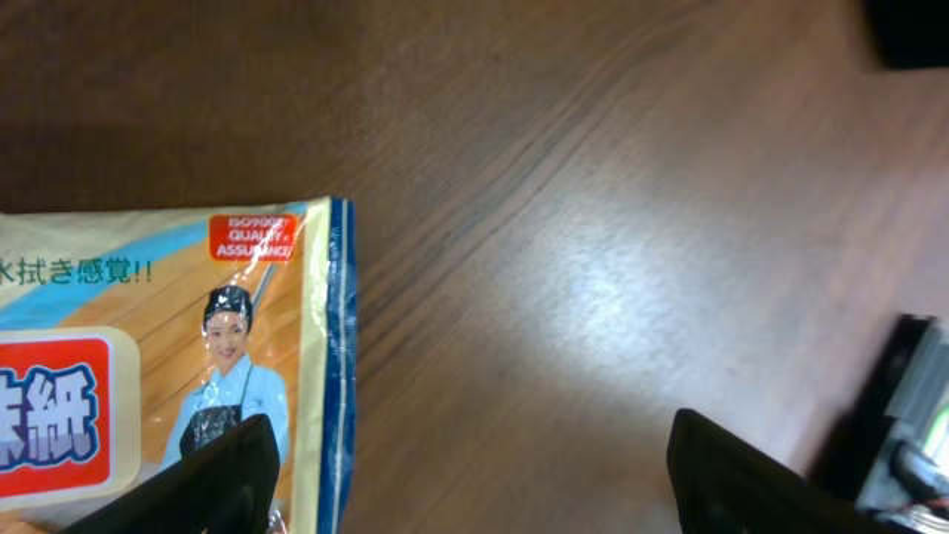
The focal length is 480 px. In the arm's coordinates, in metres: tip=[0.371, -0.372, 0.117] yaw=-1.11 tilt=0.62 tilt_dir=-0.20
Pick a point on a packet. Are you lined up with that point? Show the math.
Packet: pixel (180, 309)
Going straight down, the gripper lands at: (357, 349)
Gap right in the image ≈ -0.063 m
Gap up in the image ≈ 0.021 m
Image right, in the arm's axes = (cos(yaw), sin(yaw)) = (cos(-1.11), sin(-1.11)) = (0.445, -0.896)
Image up, in the arm's axes = (-sin(yaw), cos(yaw)) = (0.896, 0.445)
Move = gap right · image right + gap up · image up = -0.063 · (0.445, -0.896) + 0.021 · (0.896, 0.445) = (-0.009, 0.066) m
Target = tip + move = (0.371, -0.372) + (-0.009, 0.066) = (0.362, -0.306) m
Distance to move = √((-0.009)² + 0.066²) = 0.067 m
Lined up (within 0.02 m)? 0.067 ≥ 0.02, so no
